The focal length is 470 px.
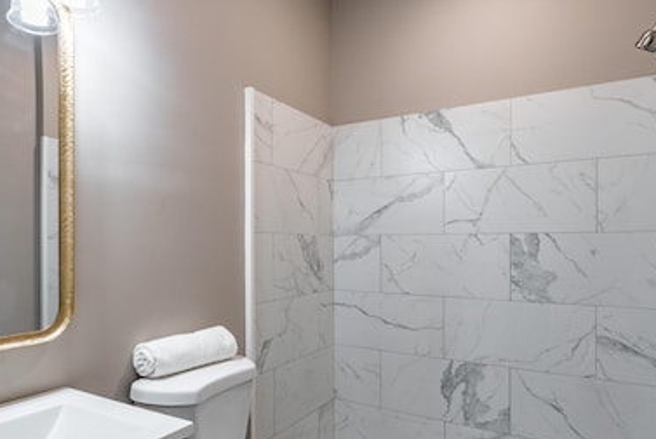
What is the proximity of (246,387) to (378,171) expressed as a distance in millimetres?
1369

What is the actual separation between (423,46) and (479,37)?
0.83 ft

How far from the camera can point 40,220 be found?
46.6 inches

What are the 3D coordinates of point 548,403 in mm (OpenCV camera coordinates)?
(928, 795, 2087)

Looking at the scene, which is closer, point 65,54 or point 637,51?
point 65,54

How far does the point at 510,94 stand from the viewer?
7.40 ft

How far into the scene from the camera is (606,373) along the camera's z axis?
2.01 meters

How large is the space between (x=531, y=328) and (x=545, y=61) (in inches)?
45.2

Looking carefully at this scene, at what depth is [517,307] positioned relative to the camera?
2170 millimetres

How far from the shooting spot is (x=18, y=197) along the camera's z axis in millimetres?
1152

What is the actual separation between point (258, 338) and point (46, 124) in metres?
1.14

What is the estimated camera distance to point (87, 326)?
126 centimetres

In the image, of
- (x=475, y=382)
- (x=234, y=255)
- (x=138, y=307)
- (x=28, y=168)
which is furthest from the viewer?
(x=475, y=382)

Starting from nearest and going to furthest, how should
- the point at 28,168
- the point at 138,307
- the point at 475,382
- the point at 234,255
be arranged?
the point at 28,168, the point at 138,307, the point at 234,255, the point at 475,382

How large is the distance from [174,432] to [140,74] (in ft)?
3.61

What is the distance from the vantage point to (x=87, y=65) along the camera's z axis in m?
1.33

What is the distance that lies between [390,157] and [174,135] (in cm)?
120

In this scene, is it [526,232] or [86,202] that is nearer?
[86,202]

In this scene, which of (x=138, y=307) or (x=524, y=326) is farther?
(x=524, y=326)

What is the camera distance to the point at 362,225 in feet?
8.26

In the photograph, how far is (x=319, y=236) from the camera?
2451mm

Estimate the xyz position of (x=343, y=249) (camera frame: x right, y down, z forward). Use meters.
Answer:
(0.07, 0.17, 2.57)

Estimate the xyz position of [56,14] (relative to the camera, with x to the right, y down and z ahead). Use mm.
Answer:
(-746, -554, 1257)
